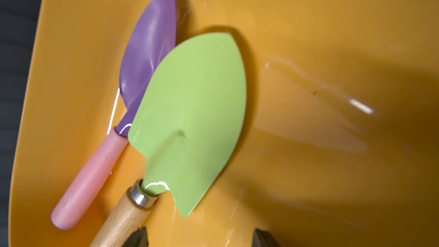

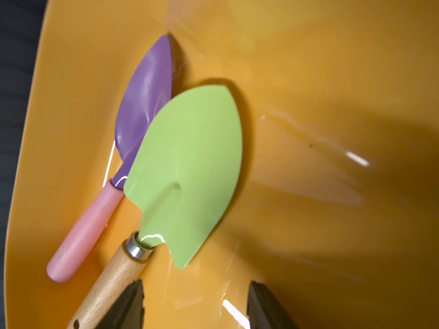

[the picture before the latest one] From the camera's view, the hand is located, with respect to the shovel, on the right.
